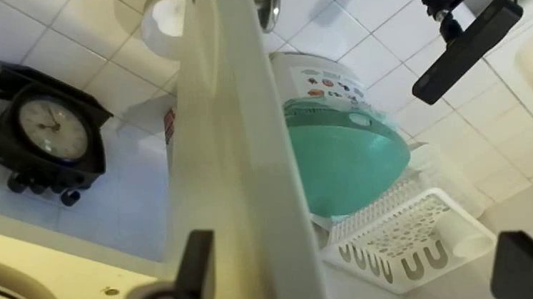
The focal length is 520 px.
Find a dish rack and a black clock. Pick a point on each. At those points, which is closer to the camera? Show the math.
Dish rack: pixel (414, 234), depth ~ 154.7 cm
Black clock: pixel (46, 138), depth ~ 85.4 cm
Comparison: 85.4 < 154.7
Closer: black clock
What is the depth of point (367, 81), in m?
1.058
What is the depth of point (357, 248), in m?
1.449
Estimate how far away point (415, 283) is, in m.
1.590
